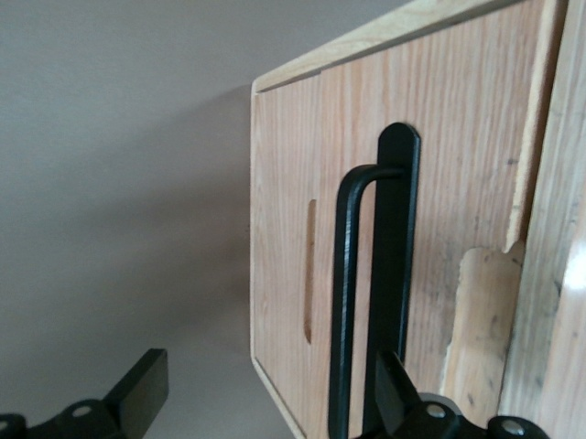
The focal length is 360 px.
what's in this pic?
It shows a close-up of a pale wooden cabinet-like piece with a black pull handle, next to a plain grey surface and with black gripper parts in the foreground.
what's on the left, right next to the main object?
a plain grey surface with a soft shadow
up/down in my cam frame to face the point @ 449,182
The answer is up.
Please report the left/right offset of the point @ 449,182 from the gripper. Answer in inches. No need to be exact.
Should be 3 inches right.
Is the point @ 449,182 still farther away than 0.89 inches along the line the tool tip is pointing? Reply YES or NO.
NO.
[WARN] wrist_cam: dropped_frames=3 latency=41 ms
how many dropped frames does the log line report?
The log line reports 3 dropped frames.
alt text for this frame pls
A black handle on a light wooden panel, with dark gripper fingers at the bottom edge.
